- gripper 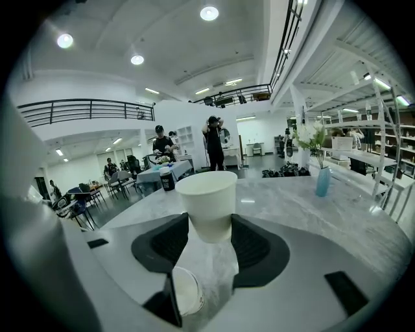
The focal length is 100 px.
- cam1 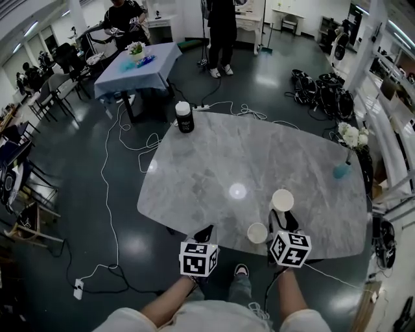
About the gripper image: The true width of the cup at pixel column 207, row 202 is 2.1 inches.
